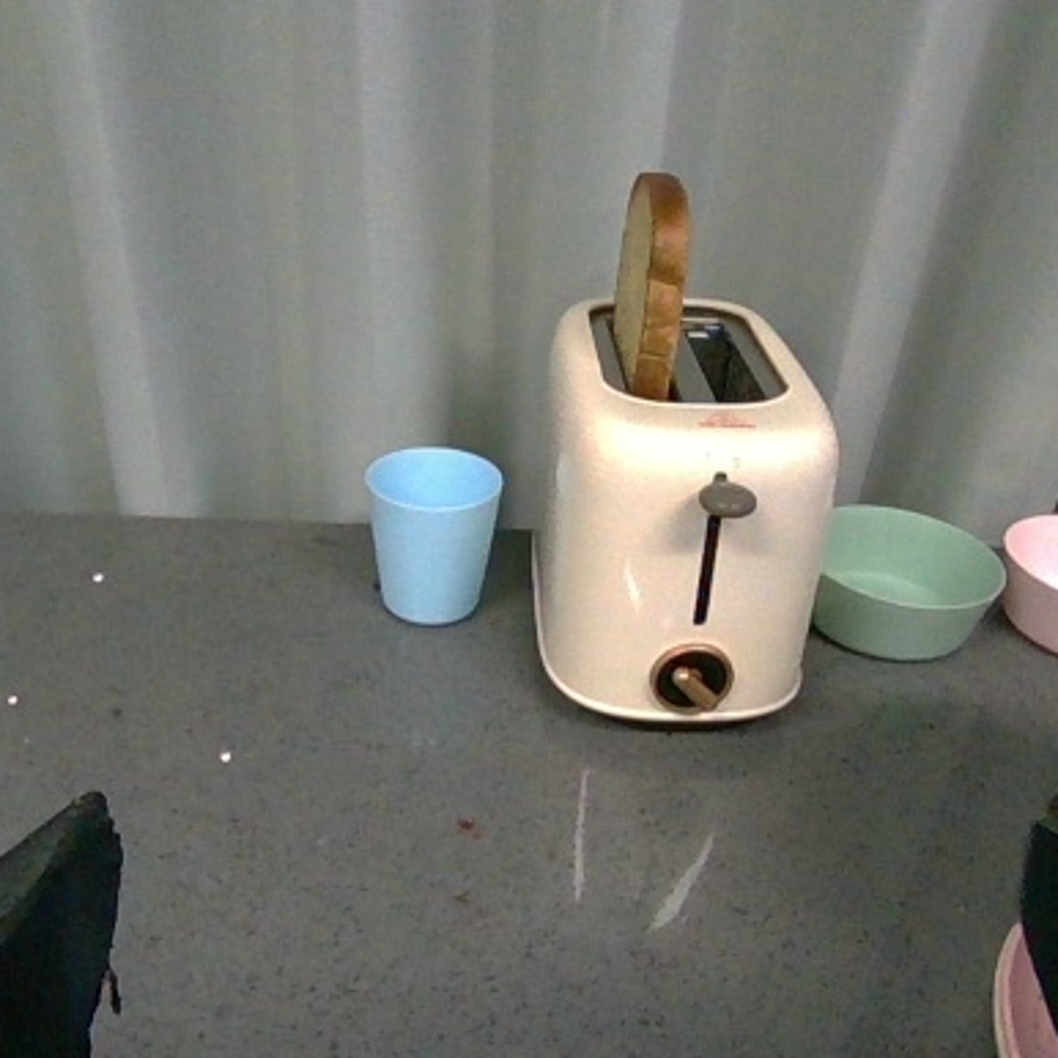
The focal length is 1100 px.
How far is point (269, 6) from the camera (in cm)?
59.3
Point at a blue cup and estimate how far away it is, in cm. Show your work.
Location: (434, 494)
Endpoints: (433, 448), (433, 623)
Span in the image = 623 - 448 = 175 px
Real span ~ 10.3 cm
Distance = focal length * real span / span in the image = 1100 * 10.3 / 175 = 64.7 cm
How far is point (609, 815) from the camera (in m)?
0.51
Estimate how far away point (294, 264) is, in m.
0.67
